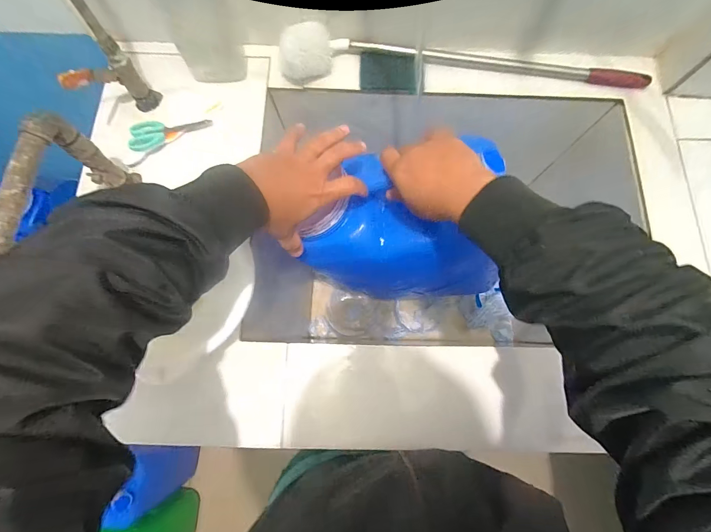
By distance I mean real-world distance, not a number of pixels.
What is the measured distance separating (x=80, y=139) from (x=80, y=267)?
309 mm

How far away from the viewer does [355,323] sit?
87.5cm

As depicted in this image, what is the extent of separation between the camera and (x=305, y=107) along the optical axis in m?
0.60

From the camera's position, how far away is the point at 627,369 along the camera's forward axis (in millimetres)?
236

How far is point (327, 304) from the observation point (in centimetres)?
87.8

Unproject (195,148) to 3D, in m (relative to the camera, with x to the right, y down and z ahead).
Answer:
(-0.273, -0.201, 0.588)

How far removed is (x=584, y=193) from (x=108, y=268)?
0.68 m

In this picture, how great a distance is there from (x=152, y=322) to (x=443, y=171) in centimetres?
28.6

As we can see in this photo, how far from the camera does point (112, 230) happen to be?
0.22 m

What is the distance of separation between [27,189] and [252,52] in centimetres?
39.1

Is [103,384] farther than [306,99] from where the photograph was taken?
No

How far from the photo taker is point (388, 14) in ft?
1.81

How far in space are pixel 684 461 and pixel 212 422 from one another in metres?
0.45

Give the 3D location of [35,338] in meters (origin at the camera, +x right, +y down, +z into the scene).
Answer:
(-0.152, 0.034, 0.163)

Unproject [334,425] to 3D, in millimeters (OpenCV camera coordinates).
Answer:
(-28, 213, 458)

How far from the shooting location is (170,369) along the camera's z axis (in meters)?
0.42

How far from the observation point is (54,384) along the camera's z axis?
0.17m

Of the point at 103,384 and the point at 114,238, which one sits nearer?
the point at 103,384

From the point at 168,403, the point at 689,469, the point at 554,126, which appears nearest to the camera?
the point at 689,469

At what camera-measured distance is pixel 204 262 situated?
10.22 inches

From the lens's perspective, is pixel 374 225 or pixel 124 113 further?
pixel 124 113

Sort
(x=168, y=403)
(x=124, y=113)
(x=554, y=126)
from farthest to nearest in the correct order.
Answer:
1. (x=554, y=126)
2. (x=124, y=113)
3. (x=168, y=403)

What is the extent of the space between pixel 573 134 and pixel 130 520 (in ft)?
4.31
